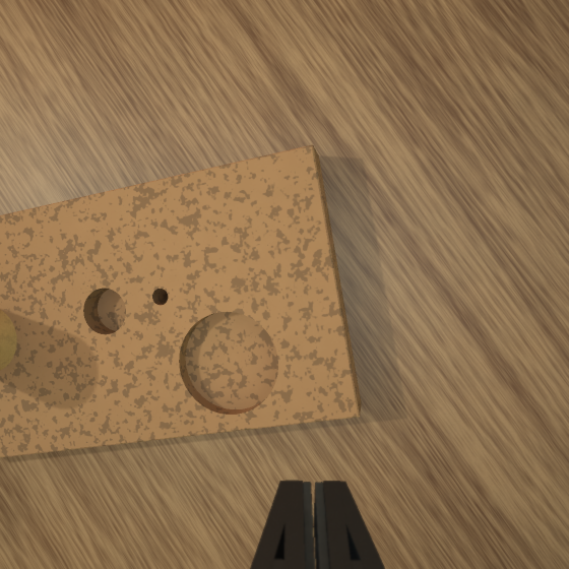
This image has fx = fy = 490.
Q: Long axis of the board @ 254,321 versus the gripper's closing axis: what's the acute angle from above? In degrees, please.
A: ~10°.
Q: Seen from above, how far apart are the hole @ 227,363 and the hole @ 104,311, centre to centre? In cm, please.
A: ~5.2 cm.
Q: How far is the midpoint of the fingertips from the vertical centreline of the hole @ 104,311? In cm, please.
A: ~9.4 cm.
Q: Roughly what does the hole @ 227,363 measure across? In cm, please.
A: ~3.8 cm.
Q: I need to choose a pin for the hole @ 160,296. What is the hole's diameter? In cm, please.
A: ~0.6 cm.
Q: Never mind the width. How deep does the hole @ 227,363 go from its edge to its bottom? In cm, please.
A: ~0.6 cm.
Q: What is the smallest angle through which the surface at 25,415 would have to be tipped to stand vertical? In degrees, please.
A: ~90°.
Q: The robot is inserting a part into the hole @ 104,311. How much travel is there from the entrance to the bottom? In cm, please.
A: ~1.0 cm.
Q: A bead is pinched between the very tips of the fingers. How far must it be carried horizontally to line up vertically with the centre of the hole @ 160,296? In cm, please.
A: ~7.6 cm.
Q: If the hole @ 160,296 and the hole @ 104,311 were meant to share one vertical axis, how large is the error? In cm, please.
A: ~2.3 cm.
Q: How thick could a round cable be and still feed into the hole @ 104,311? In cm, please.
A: ~1.8 cm.
